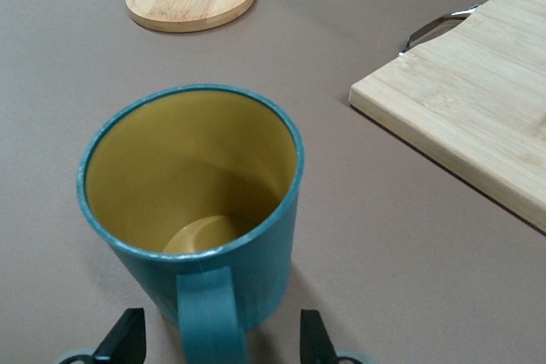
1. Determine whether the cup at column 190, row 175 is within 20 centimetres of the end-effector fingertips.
Yes
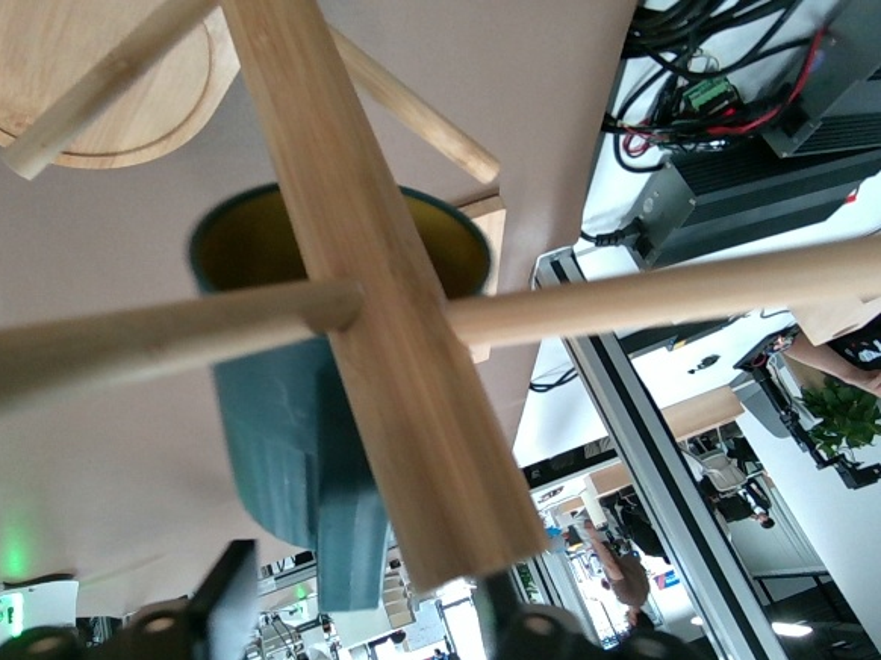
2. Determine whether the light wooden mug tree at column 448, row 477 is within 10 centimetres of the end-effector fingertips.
Yes
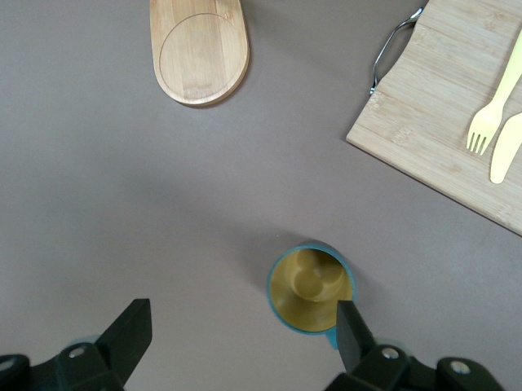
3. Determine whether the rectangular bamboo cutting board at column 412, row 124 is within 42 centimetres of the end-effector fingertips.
Yes
